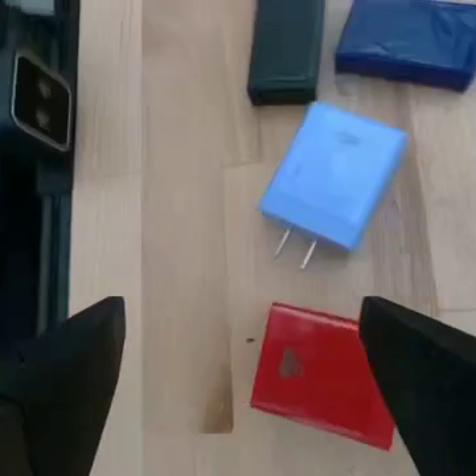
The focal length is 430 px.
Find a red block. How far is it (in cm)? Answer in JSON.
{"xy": [320, 381], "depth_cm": 16.7}
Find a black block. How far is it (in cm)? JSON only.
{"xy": [284, 46], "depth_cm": 21.1}
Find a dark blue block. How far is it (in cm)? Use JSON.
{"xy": [417, 41], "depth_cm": 19.0}
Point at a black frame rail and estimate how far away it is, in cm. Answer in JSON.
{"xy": [60, 198], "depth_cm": 25.6}
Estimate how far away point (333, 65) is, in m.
0.219
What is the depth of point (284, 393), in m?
0.171
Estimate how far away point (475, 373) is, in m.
0.067
